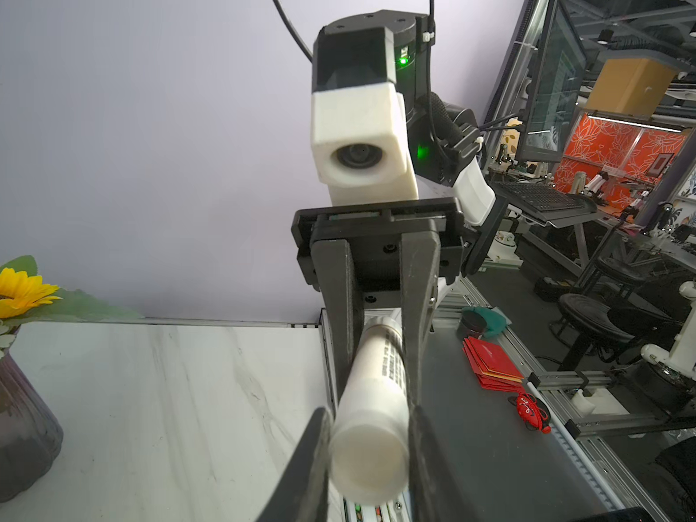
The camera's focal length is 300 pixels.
[request] Of the two, pixel 361,480 and pixel 558,199, which one is farther back?
[reply] pixel 558,199
[request] How far would I have to move to get from pixel 361,480 to pixel 198,500 in a straight line?
[reply] 47.4 centimetres
[request] Can you tell me whether pixel 198,500 or pixel 560,428 is closer to the camera?
[reply] pixel 198,500
[request] Pixel 274,177 is how far from pixel 215,182?
[reply] 11.2 centimetres
[request] Tell me the distance from the camera to pixel 274,177.
[reply] 61.7 centimetres
